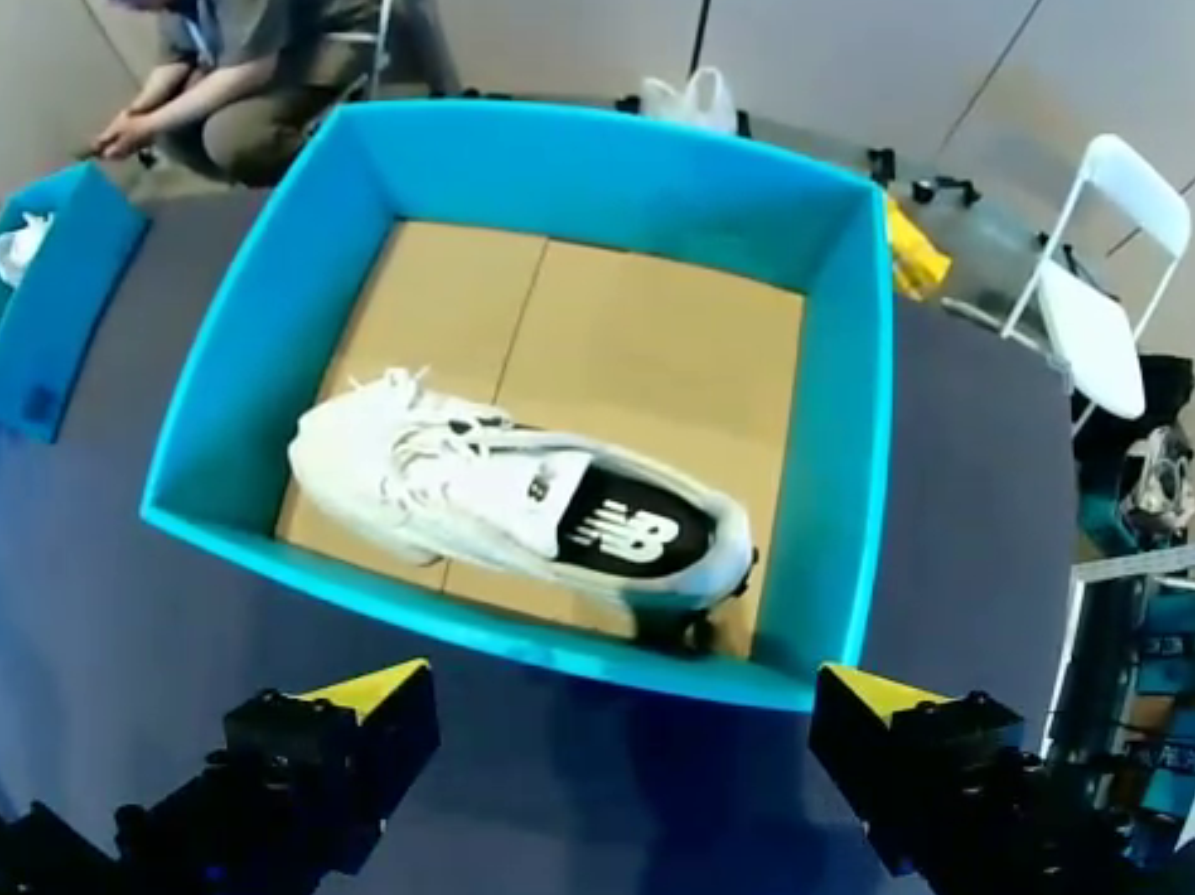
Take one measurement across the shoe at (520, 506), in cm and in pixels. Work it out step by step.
Real size ≈ 7.1 cm
Edges: (498, 568), (548, 431)
Size in the image = √((548 − 498)² + (568 − 431)²) = 146 px
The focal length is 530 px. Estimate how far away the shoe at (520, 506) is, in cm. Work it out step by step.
Depth = focal length × real size ÷ size in the image = 530 × 7.1 ÷ 146 = 25.8 cm
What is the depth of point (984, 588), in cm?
35.9
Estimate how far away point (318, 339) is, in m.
0.34
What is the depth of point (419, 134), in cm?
29.0
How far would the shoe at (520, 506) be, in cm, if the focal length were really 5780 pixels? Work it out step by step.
Depth = focal length × real size ÷ size in the image = 5780 × 7.1 ÷ 146 = 281.1 cm
